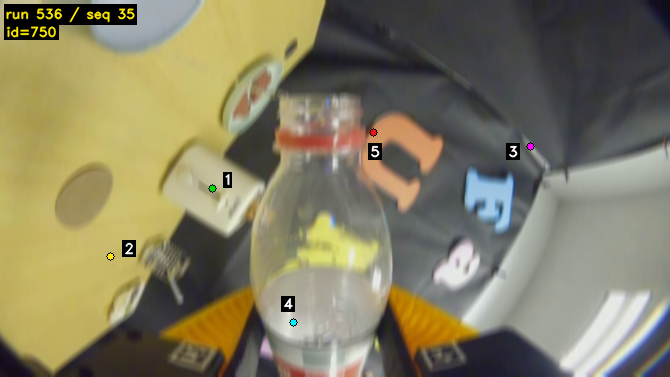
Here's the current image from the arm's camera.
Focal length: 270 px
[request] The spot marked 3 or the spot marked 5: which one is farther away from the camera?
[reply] The spot marked 3
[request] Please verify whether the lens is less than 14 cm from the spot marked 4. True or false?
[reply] True
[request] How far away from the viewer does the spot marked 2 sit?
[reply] 42 cm
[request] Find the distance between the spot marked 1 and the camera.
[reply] 44 cm
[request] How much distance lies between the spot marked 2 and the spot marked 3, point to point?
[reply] 170 cm
